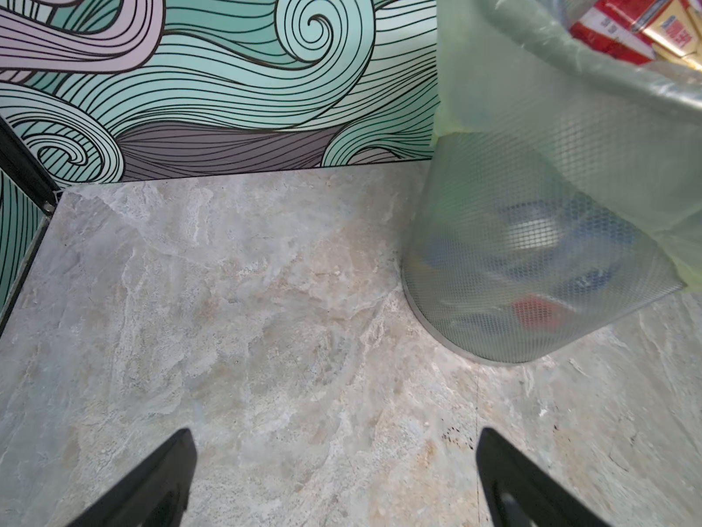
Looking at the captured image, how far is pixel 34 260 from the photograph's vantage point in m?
0.369

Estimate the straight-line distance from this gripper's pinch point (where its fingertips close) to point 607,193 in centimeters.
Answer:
17.6

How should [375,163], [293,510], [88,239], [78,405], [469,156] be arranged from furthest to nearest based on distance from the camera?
[375,163], [88,239], [78,405], [293,510], [469,156]

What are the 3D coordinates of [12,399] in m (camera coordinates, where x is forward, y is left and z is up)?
(0.271, 0.334, -0.125)

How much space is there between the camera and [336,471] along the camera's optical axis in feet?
0.900

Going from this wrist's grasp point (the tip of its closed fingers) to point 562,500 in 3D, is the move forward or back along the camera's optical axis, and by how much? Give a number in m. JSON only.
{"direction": "back", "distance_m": 0.027}

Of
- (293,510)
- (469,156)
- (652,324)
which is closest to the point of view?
(469,156)

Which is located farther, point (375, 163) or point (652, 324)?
point (375, 163)

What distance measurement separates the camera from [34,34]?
323mm

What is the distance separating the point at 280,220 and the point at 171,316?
0.612 feet

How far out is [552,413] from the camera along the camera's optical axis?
0.329 meters

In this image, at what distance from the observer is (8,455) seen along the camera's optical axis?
24.8 centimetres

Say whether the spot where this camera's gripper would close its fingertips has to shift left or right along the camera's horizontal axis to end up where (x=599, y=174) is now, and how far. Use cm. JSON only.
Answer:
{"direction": "right", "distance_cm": 13.1}

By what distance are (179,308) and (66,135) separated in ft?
0.986

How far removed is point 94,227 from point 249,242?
215 mm

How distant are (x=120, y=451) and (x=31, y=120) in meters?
0.422

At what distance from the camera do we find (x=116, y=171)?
449mm

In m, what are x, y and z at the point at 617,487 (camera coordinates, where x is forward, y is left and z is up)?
(0.298, -0.260, -0.205)

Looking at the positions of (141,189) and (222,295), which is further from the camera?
(141,189)

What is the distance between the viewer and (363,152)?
21.24 inches

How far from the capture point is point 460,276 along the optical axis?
0.275 m

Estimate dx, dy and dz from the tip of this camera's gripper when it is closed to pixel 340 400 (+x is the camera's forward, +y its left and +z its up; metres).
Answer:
(0.214, 0.008, -0.084)

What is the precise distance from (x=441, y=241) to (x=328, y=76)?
310mm

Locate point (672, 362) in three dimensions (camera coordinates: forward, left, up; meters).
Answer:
(0.382, -0.397, -0.114)

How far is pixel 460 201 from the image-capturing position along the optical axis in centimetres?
23.9

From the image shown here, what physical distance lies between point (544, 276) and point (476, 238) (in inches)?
2.06

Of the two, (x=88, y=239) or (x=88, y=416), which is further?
(x=88, y=239)
